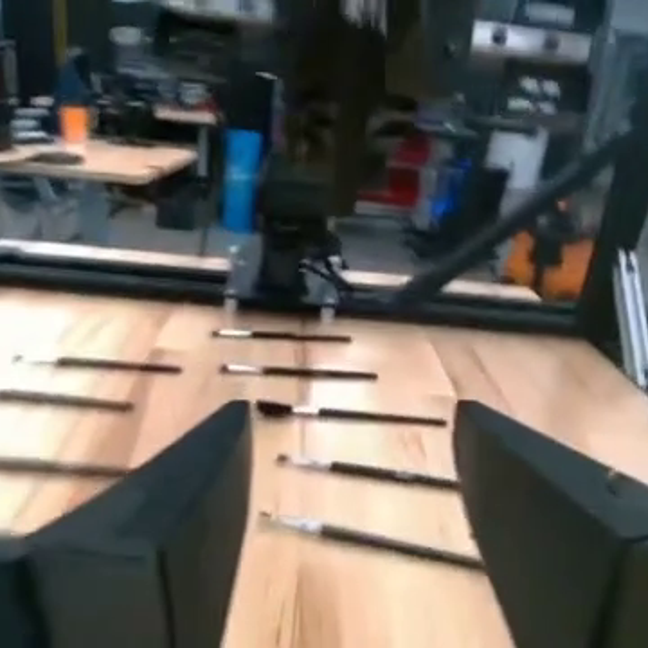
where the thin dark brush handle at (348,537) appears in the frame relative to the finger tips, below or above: below
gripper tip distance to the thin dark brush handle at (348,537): 248 millimetres
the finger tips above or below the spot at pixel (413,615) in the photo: above
